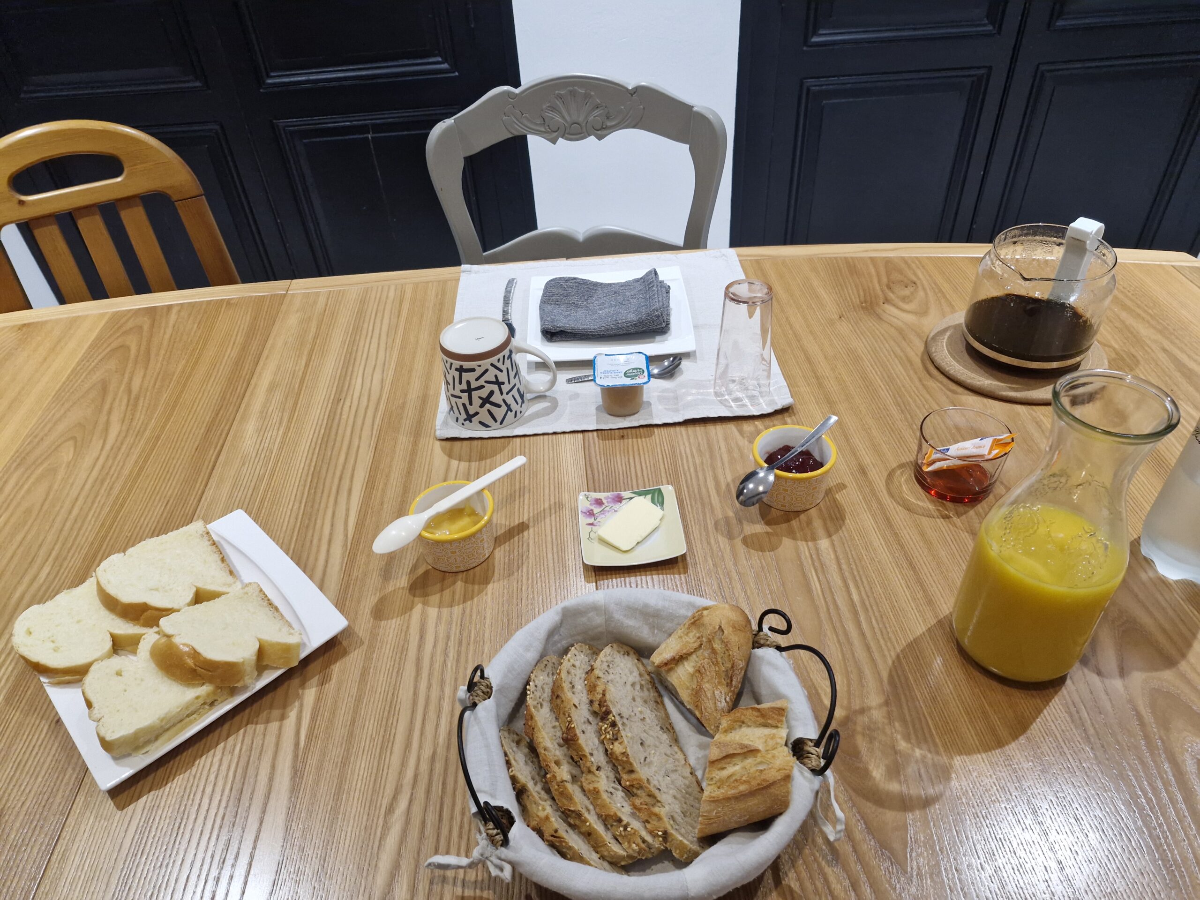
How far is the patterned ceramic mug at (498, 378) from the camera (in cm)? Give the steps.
Edge pixels: (443, 373), (557, 373)
Real span across the line of sight: about 13.0 cm
Span in pixels = 557 - 443 = 114 px
Focal length: about 800 px
Distance from the camera = focal length * real span / span in pixels = 800 * 13.0 / 114 = 91.2 cm
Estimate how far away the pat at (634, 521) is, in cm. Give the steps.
Edge pixels: (609, 544), (653, 504)
Real span across the line of sight: about 5.7 cm
Span in pixels = sqrt((653 - 609)^2 + (544 - 504)^2) = 59 px
Distance from the camera = focal length * real span / span in pixels = 800 * 5.7 / 59 = 77.3 cm
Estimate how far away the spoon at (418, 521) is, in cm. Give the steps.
Edge pixels: (374, 552), (518, 455)
Real span across the line of sight: about 16.4 cm
Span in pixels = sqrt((518 - 374)^2 + (552 - 455)^2) = 174 px
Distance from the camera = focal length * real span / span in pixels = 800 * 16.4 / 174 = 75.4 cm
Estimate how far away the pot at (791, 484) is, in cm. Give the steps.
Edge pixels: (794, 425), (794, 511)
Real span across the line of sight: about 8.7 cm
Span in pixels = 511 - 425 = 86 px
Distance from the camera = focal length * real span / span in pixels = 800 * 8.7 / 86 = 80.9 cm
